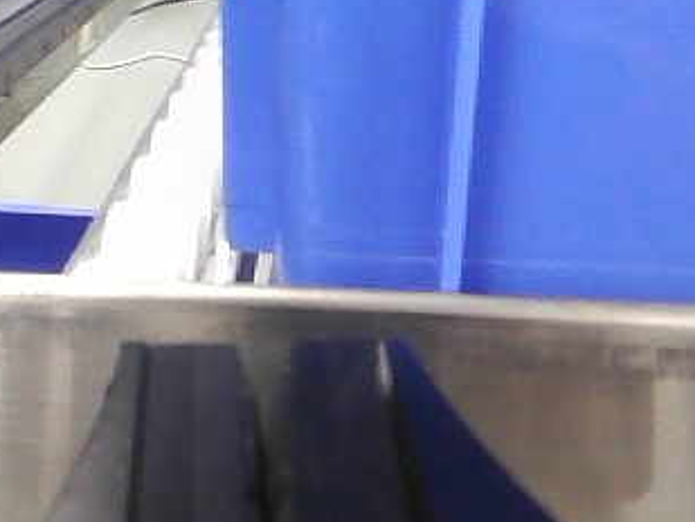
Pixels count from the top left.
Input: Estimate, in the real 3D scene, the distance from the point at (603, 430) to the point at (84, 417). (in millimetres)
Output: About 90 mm, straight-line.
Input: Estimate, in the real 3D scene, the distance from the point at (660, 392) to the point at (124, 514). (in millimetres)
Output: About 132 mm, straight-line.
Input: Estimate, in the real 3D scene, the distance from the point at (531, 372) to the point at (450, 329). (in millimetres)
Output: About 16 mm, straight-line.
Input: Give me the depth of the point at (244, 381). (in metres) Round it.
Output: About 0.10 m.
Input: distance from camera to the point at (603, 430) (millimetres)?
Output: 202 mm.
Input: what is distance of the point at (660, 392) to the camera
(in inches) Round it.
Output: Depth: 8 in.
